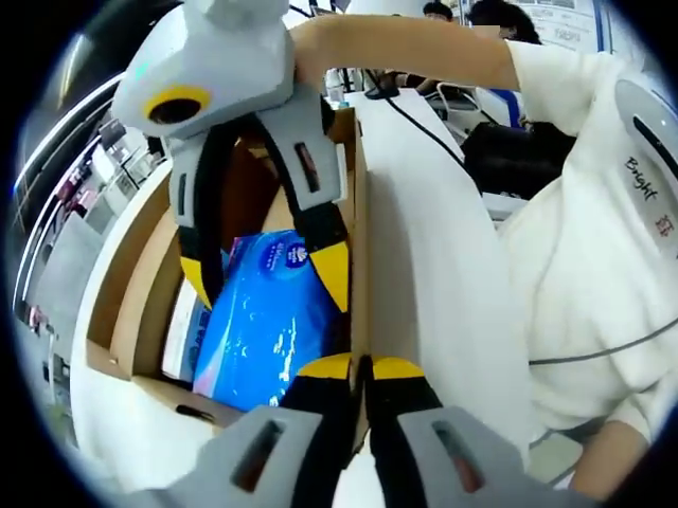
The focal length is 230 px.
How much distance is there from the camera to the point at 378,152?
0.318 metres

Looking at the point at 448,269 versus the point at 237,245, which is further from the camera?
the point at 448,269

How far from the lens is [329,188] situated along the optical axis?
0.348 feet

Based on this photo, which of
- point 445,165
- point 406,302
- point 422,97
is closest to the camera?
point 406,302

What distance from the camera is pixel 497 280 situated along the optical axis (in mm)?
176

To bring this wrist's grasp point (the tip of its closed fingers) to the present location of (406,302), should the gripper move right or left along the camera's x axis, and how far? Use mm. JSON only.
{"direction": "right", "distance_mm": 46}

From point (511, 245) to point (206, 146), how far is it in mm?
292

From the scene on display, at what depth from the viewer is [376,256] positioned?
0.213 metres

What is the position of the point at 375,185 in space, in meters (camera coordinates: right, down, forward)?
(0.027, -0.091, 0.272)

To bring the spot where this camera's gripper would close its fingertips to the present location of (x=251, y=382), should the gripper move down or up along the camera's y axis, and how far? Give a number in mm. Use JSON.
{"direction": "down", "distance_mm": 22}

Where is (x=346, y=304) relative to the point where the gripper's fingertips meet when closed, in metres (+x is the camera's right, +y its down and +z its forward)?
(-0.002, -0.022, 0.010)

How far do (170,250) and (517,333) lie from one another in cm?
29.9

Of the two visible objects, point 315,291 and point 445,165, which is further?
point 445,165

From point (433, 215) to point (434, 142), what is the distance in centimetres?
17.6

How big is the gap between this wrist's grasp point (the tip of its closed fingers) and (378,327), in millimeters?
55

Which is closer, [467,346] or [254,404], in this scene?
[254,404]

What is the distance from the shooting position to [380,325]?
175mm

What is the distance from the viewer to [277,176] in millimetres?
293

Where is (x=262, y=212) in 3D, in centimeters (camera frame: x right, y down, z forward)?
(-11.8, -5.8, 26.4)

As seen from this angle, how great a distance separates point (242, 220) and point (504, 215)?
421mm

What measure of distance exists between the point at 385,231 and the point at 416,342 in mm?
117

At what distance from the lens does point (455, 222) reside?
0.726 ft

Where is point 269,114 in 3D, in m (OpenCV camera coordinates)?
(-0.042, -0.071, 0.089)

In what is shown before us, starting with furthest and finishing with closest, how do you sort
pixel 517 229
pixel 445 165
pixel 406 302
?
pixel 445 165 > pixel 517 229 > pixel 406 302

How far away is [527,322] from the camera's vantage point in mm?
158

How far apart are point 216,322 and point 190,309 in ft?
0.087

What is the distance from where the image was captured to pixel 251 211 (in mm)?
247
